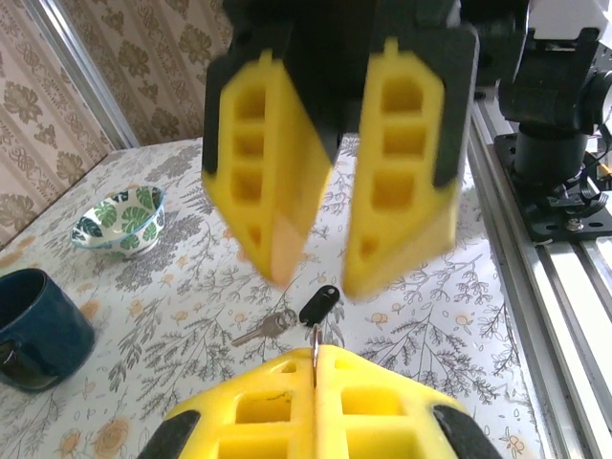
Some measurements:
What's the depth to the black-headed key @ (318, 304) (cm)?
approx. 34 cm
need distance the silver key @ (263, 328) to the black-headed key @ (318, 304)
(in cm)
approx. 6 cm
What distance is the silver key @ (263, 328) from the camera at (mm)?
approx. 346 mm
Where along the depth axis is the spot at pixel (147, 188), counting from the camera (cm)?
approx. 51 cm
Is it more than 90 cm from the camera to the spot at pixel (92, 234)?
no
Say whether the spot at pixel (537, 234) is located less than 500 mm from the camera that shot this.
yes
